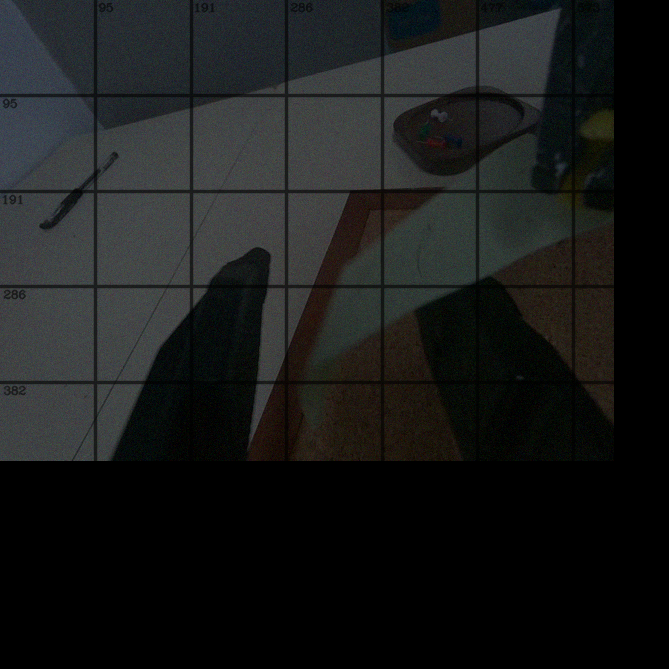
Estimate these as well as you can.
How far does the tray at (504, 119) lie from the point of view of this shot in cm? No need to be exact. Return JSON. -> {"answer_cm": 27}
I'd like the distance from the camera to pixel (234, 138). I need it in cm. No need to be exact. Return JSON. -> {"answer_cm": 42}
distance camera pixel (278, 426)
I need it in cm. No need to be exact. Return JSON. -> {"answer_cm": 16}
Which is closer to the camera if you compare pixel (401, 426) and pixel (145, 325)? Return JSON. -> {"answer": "pixel (401, 426)"}
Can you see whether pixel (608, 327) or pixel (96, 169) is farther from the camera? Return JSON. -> {"answer": "pixel (96, 169)"}
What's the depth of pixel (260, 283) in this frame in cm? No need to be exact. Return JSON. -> {"answer_cm": 9}
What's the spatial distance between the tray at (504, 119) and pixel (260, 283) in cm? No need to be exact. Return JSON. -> {"answer_cm": 25}
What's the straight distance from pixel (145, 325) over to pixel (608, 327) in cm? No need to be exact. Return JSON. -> {"answer_cm": 24}
